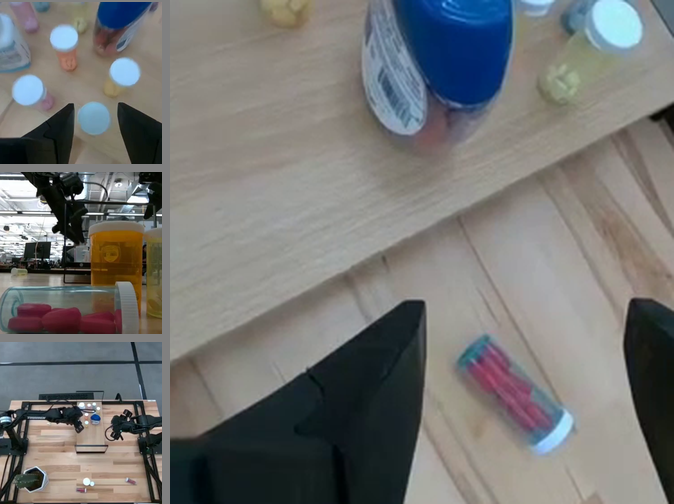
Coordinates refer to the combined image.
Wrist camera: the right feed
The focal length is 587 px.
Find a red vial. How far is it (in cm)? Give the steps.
Pixel: (510, 388)
Edges: (468, 347), (563, 442)
Size in pixels = √((563 - 468)² + (442 - 347)²) = 134 px
Real size ≈ 6.6 cm
Depth = focal length × real size / size in pixels = 587 × 6.6 / 134 = 28.9 cm
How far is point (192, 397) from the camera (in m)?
0.260
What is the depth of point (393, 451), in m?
0.080
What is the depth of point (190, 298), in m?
0.230
